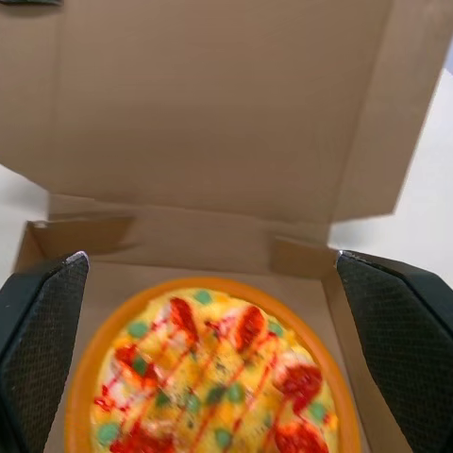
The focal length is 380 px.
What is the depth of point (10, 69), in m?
0.204
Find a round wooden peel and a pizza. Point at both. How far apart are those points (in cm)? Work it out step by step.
Round wooden peel: at (81, 395), depth ≈ 20.4 cm
Pizza: at (202, 373), depth ≈ 21.3 cm
Offset across the image ≈ 6.7 cm
Depth offset = 21.3 - 20.4 = 0.9 cm
Distance = √(offset across the image² + depth offset²) = √(6.7² + 0.9²) = 6.8 cm
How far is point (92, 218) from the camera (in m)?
0.243
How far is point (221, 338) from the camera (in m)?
0.226
